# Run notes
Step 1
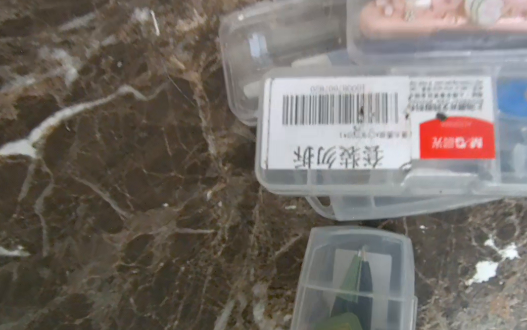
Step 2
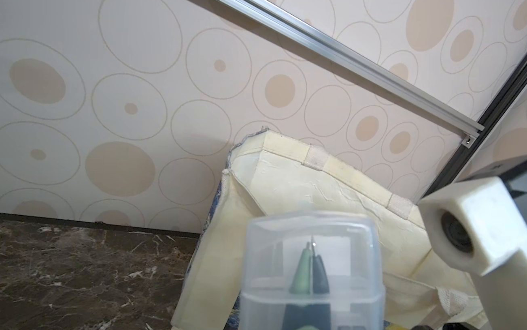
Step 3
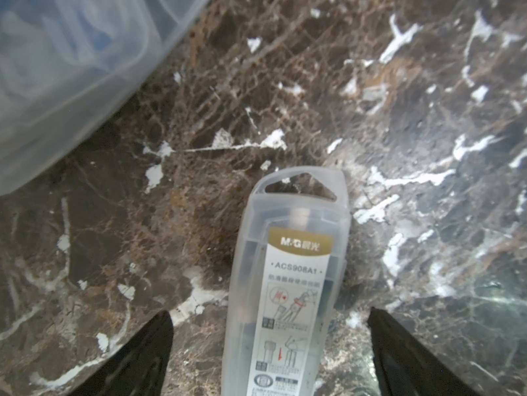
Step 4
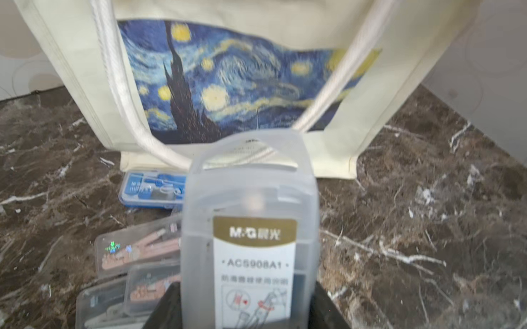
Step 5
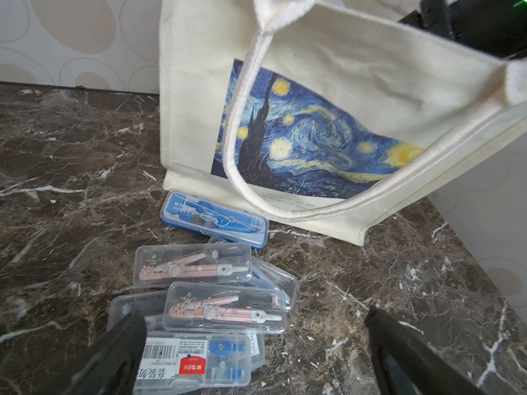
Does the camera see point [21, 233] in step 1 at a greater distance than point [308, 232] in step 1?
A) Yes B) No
A) Yes
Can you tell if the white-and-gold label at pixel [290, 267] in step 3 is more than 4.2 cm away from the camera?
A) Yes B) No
A) Yes
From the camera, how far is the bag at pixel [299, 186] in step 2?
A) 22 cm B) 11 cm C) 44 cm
C) 44 cm
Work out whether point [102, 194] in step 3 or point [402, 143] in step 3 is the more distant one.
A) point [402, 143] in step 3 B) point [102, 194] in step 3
B) point [102, 194] in step 3
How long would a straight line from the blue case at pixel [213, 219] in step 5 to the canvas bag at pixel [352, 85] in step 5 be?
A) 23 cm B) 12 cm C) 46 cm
A) 23 cm
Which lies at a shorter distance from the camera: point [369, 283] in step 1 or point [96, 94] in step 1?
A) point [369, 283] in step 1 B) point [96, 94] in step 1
A) point [369, 283] in step 1
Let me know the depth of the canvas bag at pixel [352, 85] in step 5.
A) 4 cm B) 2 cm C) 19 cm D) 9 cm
C) 19 cm
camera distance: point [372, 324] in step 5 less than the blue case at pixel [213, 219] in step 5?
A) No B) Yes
B) Yes
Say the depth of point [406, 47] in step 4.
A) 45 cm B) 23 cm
B) 23 cm
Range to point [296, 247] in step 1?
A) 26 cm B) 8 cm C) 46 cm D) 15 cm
D) 15 cm
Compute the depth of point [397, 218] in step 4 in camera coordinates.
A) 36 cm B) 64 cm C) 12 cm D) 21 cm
A) 36 cm
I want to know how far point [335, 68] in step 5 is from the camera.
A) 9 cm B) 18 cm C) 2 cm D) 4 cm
B) 18 cm
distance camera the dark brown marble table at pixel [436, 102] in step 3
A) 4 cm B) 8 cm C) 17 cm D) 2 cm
B) 8 cm
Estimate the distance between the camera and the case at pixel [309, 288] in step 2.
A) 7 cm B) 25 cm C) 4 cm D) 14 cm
A) 7 cm
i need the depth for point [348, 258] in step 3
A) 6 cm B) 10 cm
B) 10 cm
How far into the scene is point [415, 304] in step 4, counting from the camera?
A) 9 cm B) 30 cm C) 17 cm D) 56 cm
B) 30 cm
